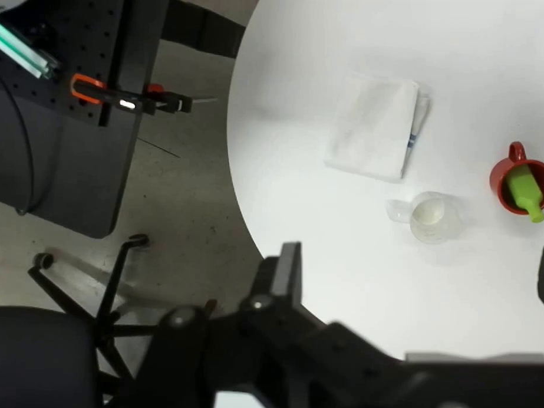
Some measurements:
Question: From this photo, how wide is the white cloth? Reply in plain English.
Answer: 13.9 cm

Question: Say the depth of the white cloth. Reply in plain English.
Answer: Looks like 82.0 cm.

